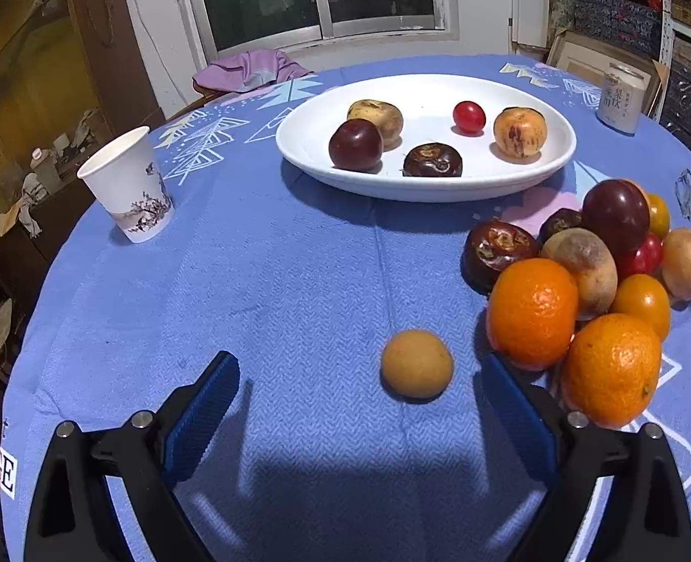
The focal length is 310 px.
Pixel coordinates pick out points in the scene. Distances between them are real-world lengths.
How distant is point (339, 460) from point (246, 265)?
12.6 centimetres

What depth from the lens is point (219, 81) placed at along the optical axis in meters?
0.850

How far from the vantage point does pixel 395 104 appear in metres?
0.304

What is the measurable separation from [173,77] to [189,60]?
0.345ft

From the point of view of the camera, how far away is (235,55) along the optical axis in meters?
0.832

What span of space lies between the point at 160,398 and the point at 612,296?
22.3 cm

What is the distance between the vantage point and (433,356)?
0.356 feet

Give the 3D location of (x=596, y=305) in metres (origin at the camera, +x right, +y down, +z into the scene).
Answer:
(0.110, 0.012, 0.104)

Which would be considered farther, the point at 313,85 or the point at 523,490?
the point at 313,85

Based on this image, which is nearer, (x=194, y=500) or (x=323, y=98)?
(x=194, y=500)

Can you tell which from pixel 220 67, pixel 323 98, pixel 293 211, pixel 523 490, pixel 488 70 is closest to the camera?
pixel 523 490

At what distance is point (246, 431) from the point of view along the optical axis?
120 mm

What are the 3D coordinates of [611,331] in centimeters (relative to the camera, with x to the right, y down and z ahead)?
(9.4, 1.9, 8.0)

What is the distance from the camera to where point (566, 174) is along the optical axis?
0.660 ft

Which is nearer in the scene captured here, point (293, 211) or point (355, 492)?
point (355, 492)

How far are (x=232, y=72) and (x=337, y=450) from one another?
1.137 m

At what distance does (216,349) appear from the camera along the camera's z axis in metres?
0.149

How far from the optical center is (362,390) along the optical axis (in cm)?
12.6

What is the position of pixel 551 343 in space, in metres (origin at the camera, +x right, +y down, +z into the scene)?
(0.073, 0.023, 0.093)

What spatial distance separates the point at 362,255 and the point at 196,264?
0.112 meters

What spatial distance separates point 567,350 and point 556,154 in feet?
0.543

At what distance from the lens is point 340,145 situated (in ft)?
0.639

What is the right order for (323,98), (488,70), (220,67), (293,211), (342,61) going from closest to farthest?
(293,211)
(323,98)
(488,70)
(220,67)
(342,61)
